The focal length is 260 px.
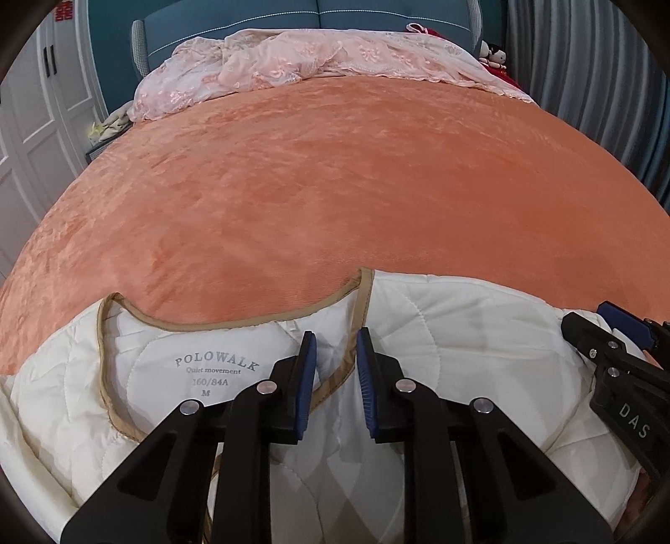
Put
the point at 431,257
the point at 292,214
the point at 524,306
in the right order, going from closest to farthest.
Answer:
the point at 524,306, the point at 431,257, the point at 292,214

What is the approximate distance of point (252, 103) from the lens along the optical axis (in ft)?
1.584

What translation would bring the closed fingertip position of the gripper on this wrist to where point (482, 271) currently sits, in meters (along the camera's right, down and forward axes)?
(0.091, -0.035, 0.011)

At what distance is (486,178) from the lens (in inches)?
8.51

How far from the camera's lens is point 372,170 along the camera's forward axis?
223mm

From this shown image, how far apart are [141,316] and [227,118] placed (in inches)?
17.77

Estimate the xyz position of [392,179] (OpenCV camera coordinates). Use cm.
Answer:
(5.0, -8.0, 21.1)

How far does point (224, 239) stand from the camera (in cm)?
17.2

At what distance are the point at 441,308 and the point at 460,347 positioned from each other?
0.073 feet

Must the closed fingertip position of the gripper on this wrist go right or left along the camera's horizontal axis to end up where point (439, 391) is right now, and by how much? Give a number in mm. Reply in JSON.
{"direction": "right", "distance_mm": 46}

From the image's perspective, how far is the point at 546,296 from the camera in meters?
0.125

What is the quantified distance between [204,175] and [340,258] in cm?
20.3

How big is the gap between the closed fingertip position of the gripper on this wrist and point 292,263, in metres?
0.053

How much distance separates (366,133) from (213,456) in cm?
33.4

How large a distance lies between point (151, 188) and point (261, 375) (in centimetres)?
28.6

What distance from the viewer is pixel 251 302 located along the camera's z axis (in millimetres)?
137

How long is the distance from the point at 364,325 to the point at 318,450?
6.3cm

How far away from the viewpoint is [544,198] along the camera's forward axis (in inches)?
7.80

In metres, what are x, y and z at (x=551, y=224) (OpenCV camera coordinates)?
(0.196, -0.043, 0.170)

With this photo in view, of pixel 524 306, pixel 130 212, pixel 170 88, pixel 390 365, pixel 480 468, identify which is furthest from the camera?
pixel 170 88

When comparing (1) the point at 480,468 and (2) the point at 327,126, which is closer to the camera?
(1) the point at 480,468

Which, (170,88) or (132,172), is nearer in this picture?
(132,172)

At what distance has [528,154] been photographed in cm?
27.7

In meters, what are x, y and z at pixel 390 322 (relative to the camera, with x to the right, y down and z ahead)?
(0.026, 0.024, 0.121)

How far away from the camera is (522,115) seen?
0.485m

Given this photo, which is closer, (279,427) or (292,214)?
(279,427)

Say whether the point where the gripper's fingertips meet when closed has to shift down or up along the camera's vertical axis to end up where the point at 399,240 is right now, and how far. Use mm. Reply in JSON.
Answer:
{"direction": "up", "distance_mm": 55}
